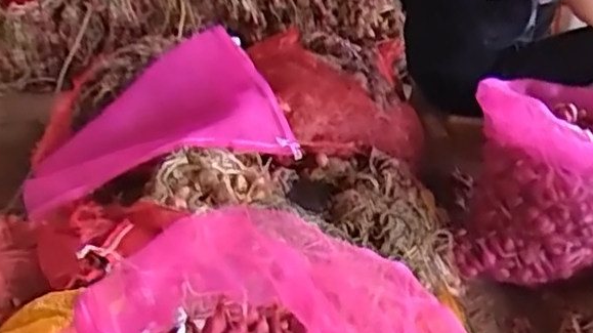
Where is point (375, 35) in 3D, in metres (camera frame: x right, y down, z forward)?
(0.239, -0.396, 2.093)

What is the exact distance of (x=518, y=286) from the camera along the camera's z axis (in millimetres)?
1323

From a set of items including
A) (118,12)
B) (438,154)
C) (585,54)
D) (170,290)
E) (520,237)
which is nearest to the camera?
(170,290)

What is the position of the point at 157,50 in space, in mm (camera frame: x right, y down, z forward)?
(-318, -265, 1615)

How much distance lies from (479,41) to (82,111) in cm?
90.3

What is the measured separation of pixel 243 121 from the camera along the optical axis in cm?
138.7

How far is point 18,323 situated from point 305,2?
1.38 m

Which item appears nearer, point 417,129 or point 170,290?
point 170,290

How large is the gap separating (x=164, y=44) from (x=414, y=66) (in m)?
0.63

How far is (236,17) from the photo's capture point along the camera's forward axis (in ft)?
6.59

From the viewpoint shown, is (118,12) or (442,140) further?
(118,12)

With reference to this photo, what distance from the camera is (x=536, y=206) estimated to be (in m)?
1.25

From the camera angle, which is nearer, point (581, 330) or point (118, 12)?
point (581, 330)

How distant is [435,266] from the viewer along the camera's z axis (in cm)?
126.3

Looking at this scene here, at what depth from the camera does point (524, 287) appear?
1.32m

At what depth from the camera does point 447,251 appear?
4.336ft

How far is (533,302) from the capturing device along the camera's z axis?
1315 mm

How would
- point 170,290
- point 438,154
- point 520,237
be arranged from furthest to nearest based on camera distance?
point 438,154
point 520,237
point 170,290

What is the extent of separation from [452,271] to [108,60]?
37.85 inches

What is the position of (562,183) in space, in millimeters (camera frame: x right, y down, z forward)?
(478, 31, 1216)

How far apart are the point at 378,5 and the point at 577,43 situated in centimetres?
79.4

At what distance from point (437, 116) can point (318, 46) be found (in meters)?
0.41

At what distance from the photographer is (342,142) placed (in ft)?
4.86
